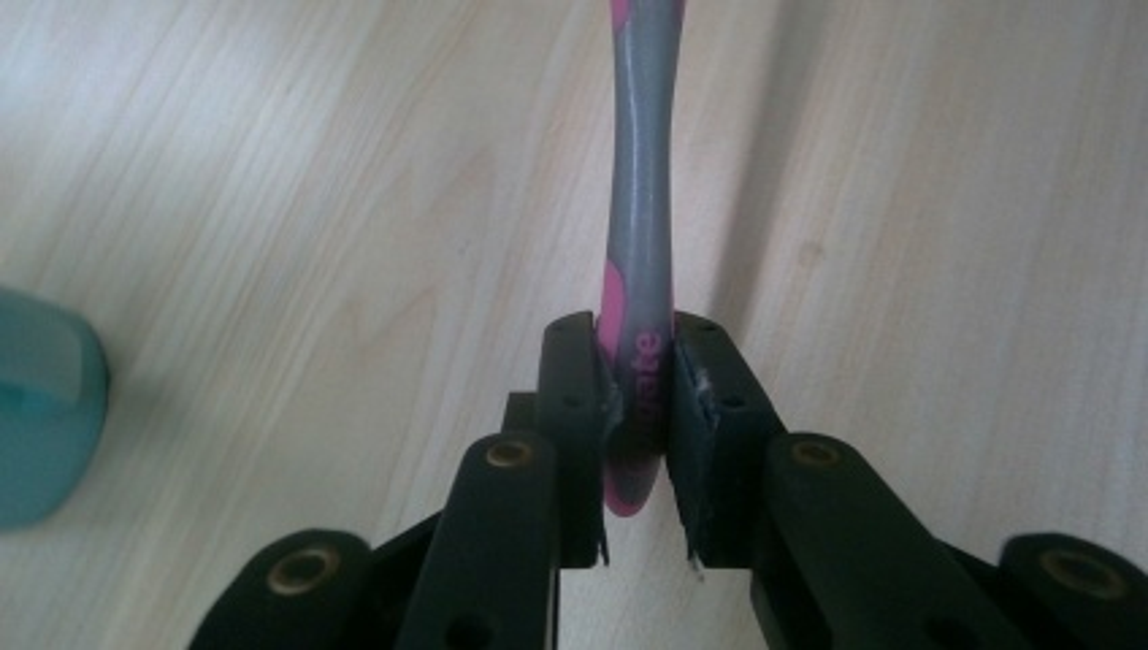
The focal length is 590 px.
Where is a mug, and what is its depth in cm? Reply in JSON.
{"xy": [47, 407], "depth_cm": 14.8}
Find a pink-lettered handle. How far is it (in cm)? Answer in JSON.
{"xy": [640, 204], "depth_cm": 8.2}
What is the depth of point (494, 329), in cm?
14.8
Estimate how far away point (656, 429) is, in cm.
8.8
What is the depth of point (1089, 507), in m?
0.112
